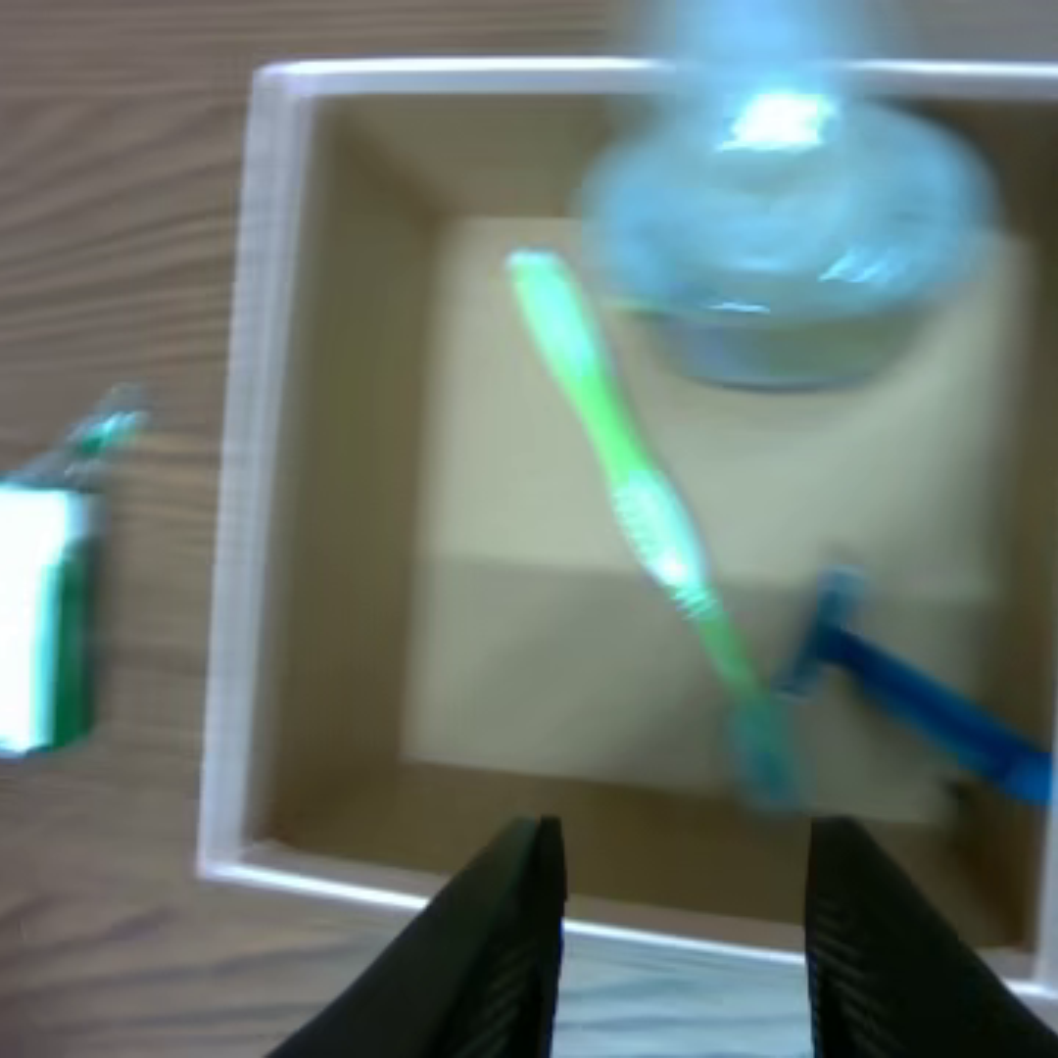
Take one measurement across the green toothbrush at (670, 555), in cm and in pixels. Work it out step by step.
Actual span ≈ 19.8 cm
Edge pixels: (524, 250), (792, 809)
Span in pixels = √((792 − 524)² + (809 − 250)²) = 620 px
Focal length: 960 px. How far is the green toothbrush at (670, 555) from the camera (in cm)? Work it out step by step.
Distance = focal length × actual span / span in pixels = 960 × 19.8 / 620 = 30.7 cm
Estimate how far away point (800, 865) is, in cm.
25.0
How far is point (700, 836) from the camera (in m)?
0.272
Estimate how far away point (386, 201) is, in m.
0.265
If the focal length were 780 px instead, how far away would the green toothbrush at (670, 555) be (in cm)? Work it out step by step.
Distance = focal length × actual span / span in pixels = 780 × 19.8 / 620 = 24.9 cm
